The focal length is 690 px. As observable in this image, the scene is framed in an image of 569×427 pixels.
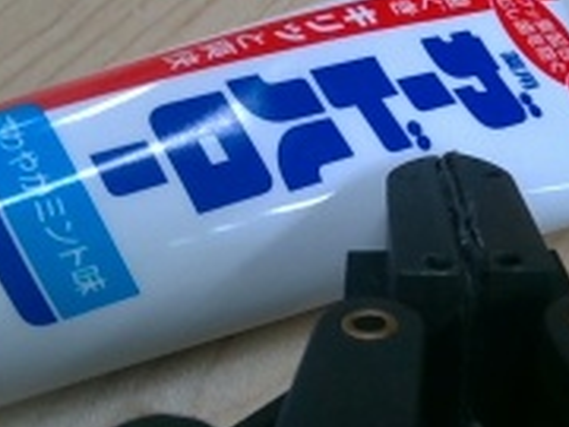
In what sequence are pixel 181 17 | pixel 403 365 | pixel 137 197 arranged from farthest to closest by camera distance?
1. pixel 181 17
2. pixel 137 197
3. pixel 403 365

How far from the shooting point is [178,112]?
4.45 inches

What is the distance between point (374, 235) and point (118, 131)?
4.4 cm

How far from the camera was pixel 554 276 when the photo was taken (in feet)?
0.241

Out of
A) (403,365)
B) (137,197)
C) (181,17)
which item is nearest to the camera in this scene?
(403,365)

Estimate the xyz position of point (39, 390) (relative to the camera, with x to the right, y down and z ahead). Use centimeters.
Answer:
(-3.8, 2.8, 11.5)

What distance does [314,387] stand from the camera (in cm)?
6.3

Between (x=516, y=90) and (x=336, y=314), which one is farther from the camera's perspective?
(x=516, y=90)

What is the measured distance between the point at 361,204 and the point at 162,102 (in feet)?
0.127

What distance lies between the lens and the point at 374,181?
97 mm

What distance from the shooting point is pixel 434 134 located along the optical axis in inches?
4.12

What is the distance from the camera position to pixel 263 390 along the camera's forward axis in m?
0.119

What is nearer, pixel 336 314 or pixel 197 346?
pixel 336 314

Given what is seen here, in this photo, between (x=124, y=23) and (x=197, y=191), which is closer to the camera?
(x=197, y=191)

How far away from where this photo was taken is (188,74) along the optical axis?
0.117 m

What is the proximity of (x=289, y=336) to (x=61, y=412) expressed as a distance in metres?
0.039

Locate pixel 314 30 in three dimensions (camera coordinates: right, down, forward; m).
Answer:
(0.006, -0.033, 0.124)

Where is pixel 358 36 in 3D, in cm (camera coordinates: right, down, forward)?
(1.4, -3.2, 12.3)

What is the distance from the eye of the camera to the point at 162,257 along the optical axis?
0.108 m

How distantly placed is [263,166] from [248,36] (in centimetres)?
2.7

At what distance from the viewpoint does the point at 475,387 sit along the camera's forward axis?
7.9 cm
